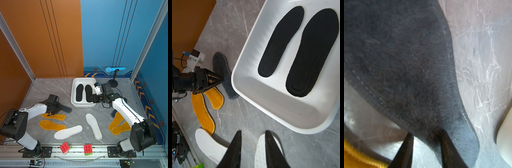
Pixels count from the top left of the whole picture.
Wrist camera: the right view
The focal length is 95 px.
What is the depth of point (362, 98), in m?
0.07
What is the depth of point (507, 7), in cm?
11.4
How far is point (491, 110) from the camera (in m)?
0.14
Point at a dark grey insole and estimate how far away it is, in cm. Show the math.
Position in the image: (397, 64)
Edge pixels: (360, 94), (453, 56)
Size in the image = √((453 − 360)² + (94 − 56)²) = 100 px
Physical size ≈ 8.6 cm
Distance = focal length × physical size ÷ size in the image = 95 × 8.6 ÷ 100 = 8.2 cm
